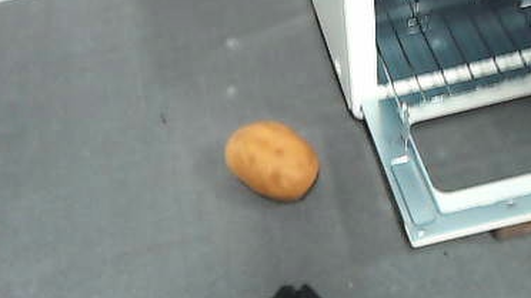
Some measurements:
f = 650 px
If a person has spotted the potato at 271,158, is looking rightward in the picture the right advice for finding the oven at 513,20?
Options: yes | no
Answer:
yes
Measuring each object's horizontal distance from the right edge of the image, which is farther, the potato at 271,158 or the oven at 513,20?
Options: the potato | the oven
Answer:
the potato
